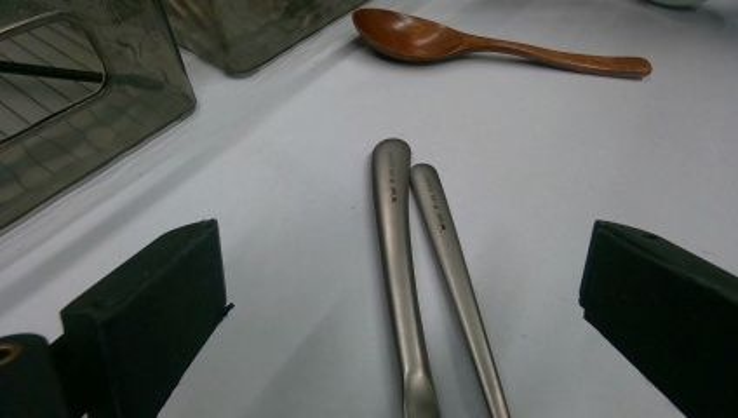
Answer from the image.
* **range to the point at x=533, y=23:** 27 cm
* **distance from camera to the point at x=114, y=115:** 16 cm
* **camera range to the point at x=319, y=389:** 12 cm
* **nearest to cam (the point at x=199, y=237|the point at x=239, y=323):** the point at x=199, y=237
* **the point at x=467, y=232 distance to camera:** 16 cm
* **the point at x=583, y=366 depth value:** 13 cm
* **Distance (the point at x=583, y=366, the point at x=467, y=232):** 6 cm
